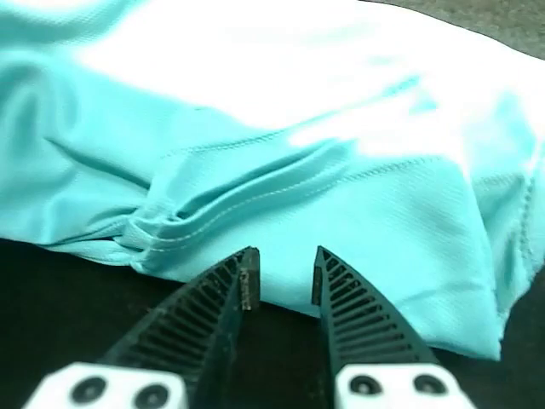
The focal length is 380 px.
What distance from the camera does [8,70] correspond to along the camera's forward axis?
0.159m

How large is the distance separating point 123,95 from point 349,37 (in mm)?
96

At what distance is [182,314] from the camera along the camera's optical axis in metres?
0.099

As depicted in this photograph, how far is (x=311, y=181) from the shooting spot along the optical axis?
0.148 meters

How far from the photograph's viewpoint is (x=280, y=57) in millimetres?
160

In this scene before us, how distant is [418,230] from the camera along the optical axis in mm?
142

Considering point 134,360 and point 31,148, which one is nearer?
point 134,360

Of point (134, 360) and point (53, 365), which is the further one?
point (53, 365)

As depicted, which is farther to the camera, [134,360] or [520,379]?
[520,379]

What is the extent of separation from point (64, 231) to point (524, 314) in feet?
0.624

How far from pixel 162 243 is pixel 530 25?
6.87 inches

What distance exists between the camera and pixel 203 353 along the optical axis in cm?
8.8

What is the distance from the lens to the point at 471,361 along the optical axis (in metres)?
0.157

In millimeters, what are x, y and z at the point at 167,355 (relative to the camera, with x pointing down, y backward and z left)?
(34, -87, 26)

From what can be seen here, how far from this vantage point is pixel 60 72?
0.161m

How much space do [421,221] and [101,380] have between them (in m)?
0.112

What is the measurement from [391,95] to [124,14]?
11.7cm

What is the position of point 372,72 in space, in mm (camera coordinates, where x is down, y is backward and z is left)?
(-53, -155, -36)

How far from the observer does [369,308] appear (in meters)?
0.103

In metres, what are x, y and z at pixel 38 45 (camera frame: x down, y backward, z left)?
(-0.067, -0.162, 0.103)

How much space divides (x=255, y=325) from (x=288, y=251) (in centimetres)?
3.9
